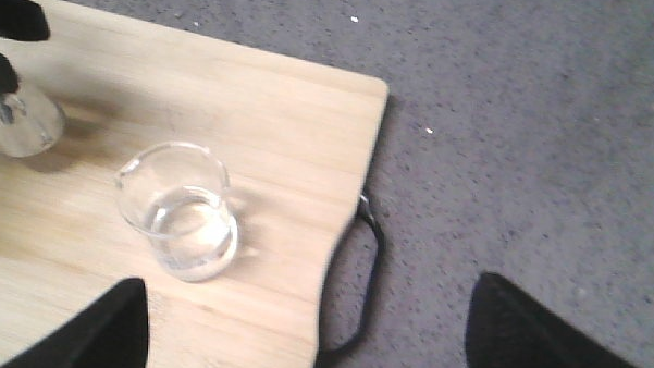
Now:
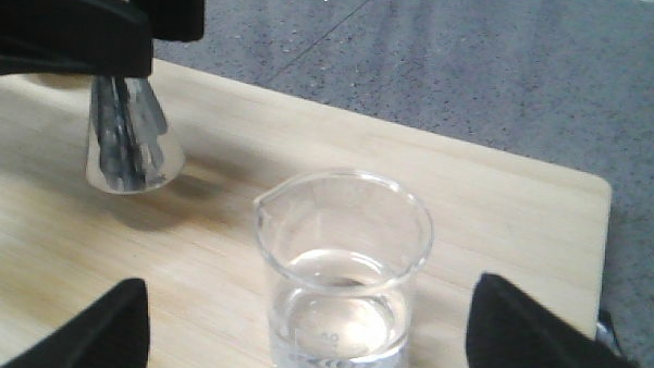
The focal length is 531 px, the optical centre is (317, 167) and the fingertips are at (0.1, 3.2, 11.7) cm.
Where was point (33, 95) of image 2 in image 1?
out of view
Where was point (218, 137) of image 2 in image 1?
[89, 76]
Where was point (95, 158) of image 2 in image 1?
out of view
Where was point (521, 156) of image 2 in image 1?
[328, 66]
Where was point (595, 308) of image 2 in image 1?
[360, 187]
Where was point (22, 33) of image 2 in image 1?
out of view
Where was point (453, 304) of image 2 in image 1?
[270, 199]
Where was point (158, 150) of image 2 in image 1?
[41, 126]
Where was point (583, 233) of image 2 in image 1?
[361, 131]
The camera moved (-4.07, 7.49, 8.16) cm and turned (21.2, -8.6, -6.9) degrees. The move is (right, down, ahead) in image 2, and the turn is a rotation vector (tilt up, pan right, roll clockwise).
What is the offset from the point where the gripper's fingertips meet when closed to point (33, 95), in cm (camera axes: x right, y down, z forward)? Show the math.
In image 1: out of view, so can't triangulate
Depth by eye ≈ 30.6 cm
Right of the camera ≈ -16.2 cm
Down from the camera ≈ -4.1 cm
Offset = (right, down, depth) − fingertips = (-16.2, -4.1, 30.6) − (0.1, 3.2, 11.7) = (-16.3, -7.3, 18.9) cm
Would closing now pinch that exact spot? no
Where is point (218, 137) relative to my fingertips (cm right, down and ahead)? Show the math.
In image 1: (89, 76)
Lens distortion: small
With the camera's turn undone = (89, 76) rotated by (-21.2, 8.6, 6.9) degrees = (179, 253)
Parallax in y = 253 − 137 = 116 px
Pixels from centre = 253 − 167 = 86 px
Depth = (focal length × move down − pixels from centre × move ahead) / parallax = (531 × 7.49 − 86 × 8.16) / 116 = (3977.19 − 701.76) / 116 = 3275.43 / 116 = 28.2 cm
Right of the camera = (x − centre x) × depth / focal length = (218 − 317) × 28.2 / 531 = -5.3 cm
Down from the camera = (y − centre y) × depth / focal length = (137 − 167) × 28.2 / 531 = -1.6 cm
Offset = (right, down, depth) − fingertips = (-5.3, -1.6, 28.2) − (0.1, 3.2, 11.7) = (-5.4, -4.8, 16.5) cm
Would closing now pinch that exact spot? no
